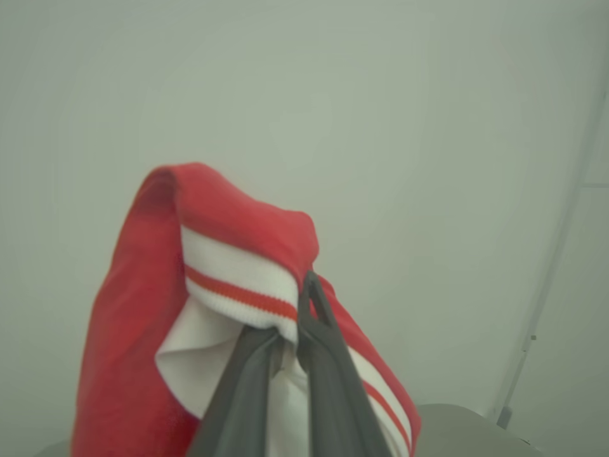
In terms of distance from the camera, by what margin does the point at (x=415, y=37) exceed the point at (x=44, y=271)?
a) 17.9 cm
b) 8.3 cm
a
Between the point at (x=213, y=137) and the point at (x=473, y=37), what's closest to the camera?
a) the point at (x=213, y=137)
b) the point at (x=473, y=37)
a
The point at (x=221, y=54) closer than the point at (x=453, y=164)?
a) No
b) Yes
b
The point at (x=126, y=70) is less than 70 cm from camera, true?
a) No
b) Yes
b
